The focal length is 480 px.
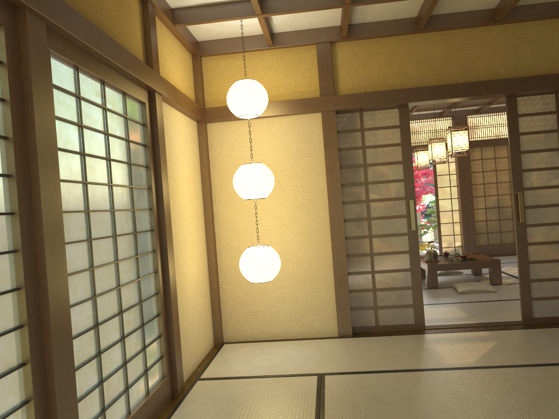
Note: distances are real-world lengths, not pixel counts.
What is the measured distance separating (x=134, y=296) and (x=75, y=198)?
88 cm

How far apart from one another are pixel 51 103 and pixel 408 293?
3800 mm

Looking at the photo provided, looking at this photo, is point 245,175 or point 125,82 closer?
point 125,82

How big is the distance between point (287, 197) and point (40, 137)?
302 cm

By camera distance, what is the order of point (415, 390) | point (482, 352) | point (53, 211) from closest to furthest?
point (53, 211) → point (415, 390) → point (482, 352)

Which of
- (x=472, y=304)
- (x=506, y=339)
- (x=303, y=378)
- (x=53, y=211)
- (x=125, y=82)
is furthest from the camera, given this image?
(x=472, y=304)

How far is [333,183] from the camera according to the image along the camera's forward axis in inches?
187

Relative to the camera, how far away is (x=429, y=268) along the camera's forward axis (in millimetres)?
6858

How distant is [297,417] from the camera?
3.01 meters

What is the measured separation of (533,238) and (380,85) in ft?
6.93

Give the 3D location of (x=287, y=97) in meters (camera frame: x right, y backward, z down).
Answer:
(0.08, -4.83, -1.11)

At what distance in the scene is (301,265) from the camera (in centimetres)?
483

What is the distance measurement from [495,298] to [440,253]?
4161mm

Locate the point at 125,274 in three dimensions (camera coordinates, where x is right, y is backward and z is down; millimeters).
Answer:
(-935, -2934, 392)

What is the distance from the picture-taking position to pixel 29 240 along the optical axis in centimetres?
197

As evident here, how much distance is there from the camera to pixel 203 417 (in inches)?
123

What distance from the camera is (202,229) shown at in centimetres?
471

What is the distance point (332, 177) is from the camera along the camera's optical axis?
4742 millimetres

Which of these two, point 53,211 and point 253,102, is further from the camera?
point 253,102

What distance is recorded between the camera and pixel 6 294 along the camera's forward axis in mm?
1854

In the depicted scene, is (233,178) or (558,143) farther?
(558,143)

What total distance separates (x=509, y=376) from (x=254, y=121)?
124 inches

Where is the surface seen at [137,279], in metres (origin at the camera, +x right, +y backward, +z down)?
(-0.91, -3.10, 0.45)
